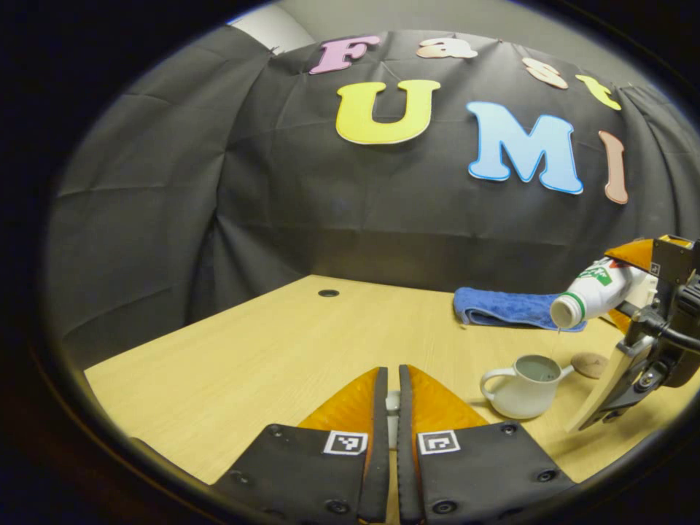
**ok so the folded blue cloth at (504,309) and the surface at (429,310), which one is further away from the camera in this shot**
The surface at (429,310) is deeper.

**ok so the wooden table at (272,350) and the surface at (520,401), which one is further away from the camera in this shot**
The wooden table at (272,350) is deeper.

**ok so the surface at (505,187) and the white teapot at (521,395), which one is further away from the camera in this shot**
The surface at (505,187) is deeper.

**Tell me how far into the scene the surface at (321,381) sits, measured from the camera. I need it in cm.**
Close to 28 cm.

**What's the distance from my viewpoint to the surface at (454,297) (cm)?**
Looks like 64 cm.

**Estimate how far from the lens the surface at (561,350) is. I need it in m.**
It's roughly 0.29 m from the lens.

